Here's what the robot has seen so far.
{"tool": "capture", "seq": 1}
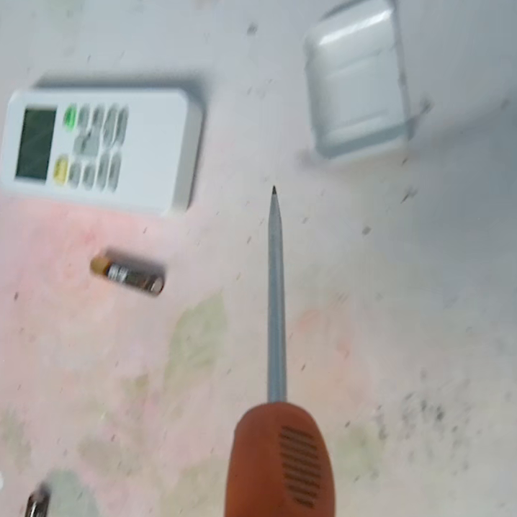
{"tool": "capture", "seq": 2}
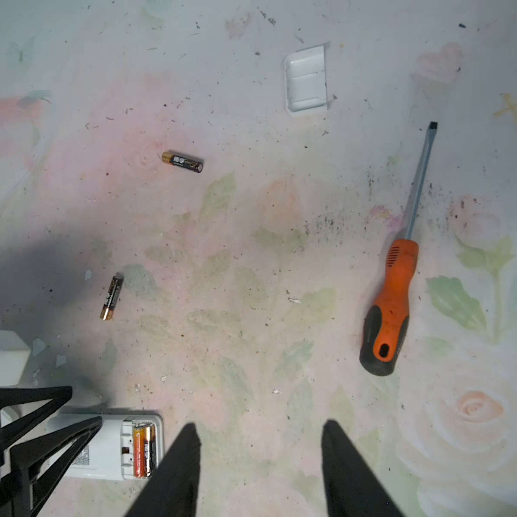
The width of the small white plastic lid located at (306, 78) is 37 millimeters.
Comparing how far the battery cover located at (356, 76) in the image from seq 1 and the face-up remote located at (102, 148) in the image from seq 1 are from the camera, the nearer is the battery cover.
